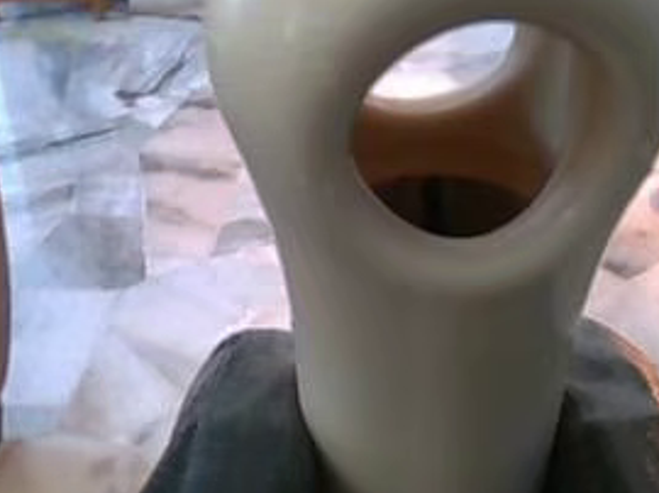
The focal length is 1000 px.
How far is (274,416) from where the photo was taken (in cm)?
7.6

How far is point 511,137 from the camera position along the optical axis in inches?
2.85

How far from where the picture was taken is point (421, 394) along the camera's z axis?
6.7 cm

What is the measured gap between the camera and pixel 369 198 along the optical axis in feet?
0.21

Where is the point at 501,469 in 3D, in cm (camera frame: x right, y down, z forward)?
(1.3, 1.7, 7.2)

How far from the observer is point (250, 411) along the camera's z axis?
0.08 metres

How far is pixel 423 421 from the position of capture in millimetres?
68

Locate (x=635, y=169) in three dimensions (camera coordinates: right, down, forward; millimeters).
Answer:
(20, -5, 65)

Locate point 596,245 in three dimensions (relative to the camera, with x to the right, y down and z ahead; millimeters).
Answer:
(18, 0, 66)

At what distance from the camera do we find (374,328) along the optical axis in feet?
0.21

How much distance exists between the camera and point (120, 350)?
137.3 cm

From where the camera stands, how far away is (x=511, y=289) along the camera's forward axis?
62 millimetres
